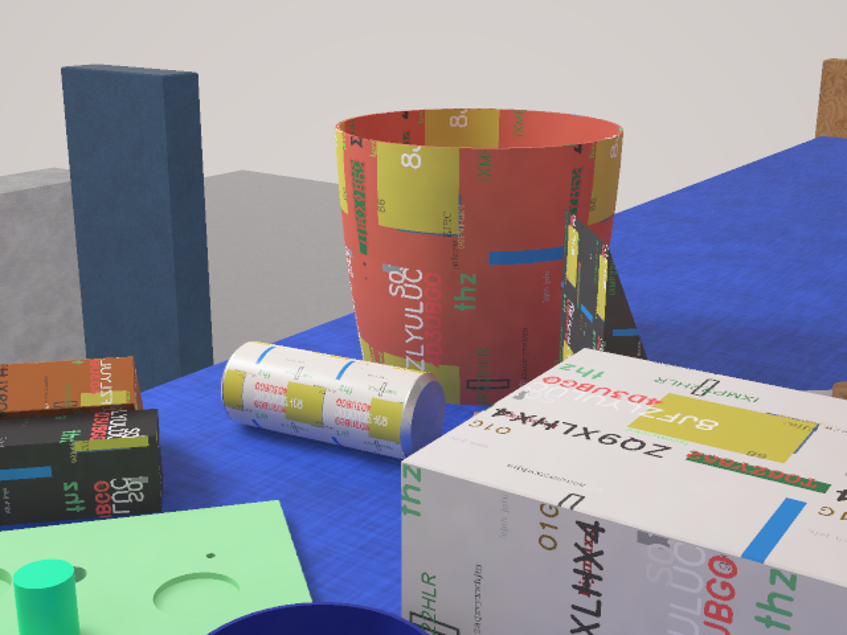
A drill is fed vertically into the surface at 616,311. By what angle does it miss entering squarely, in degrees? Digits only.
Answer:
90
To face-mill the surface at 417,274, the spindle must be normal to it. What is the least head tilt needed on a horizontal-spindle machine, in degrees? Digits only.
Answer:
6
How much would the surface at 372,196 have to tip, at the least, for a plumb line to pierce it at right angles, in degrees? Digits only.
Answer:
86
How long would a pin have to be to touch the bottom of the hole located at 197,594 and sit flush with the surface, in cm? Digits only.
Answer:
0.3
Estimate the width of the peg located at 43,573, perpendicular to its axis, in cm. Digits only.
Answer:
2.4
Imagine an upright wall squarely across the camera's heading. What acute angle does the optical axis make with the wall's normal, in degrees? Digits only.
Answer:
17
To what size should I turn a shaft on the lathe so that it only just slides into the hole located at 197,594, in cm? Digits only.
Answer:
3.9
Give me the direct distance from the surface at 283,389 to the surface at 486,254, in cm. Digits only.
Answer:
15.2
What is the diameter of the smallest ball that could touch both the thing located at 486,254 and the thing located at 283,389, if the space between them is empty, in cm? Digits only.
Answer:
5.3
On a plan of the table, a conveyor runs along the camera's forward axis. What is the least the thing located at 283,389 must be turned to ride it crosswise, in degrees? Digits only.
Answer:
27
